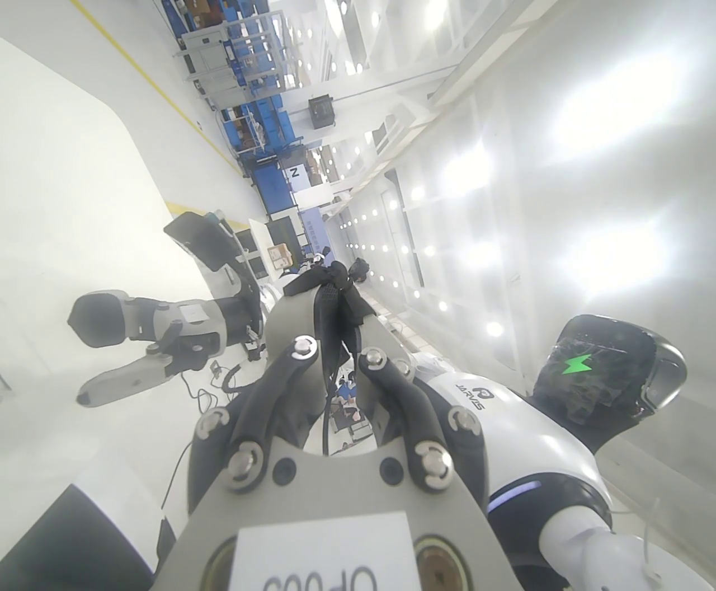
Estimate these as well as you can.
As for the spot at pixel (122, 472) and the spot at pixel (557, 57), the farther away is the spot at pixel (557, 57).
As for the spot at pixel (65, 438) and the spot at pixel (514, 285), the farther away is the spot at pixel (514, 285).
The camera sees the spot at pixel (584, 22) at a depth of 276 cm.
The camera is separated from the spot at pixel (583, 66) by 285 cm.
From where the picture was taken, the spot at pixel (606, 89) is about 273 cm away.
